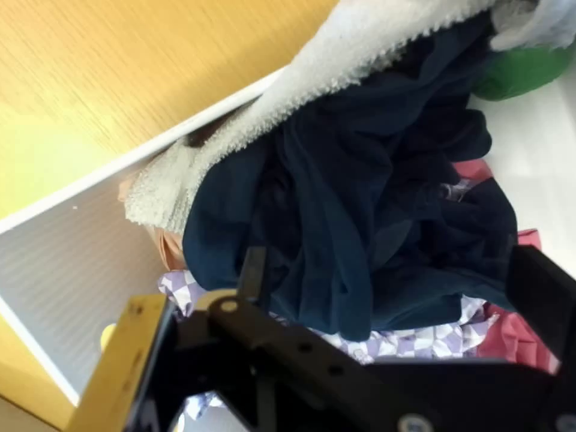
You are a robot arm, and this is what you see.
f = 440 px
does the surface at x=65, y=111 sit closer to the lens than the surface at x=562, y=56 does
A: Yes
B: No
B

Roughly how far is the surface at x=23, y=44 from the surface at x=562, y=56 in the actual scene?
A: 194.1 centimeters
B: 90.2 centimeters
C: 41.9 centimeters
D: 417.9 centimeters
C

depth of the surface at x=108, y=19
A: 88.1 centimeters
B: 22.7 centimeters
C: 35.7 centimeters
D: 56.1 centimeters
C

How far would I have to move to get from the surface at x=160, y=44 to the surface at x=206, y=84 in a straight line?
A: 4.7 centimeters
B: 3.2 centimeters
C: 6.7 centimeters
A

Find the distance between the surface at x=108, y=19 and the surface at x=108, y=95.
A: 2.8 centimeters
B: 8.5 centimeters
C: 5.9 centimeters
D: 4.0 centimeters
C

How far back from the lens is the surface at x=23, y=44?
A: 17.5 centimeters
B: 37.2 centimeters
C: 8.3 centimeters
B

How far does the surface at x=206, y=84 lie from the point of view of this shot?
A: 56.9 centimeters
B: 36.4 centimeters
B

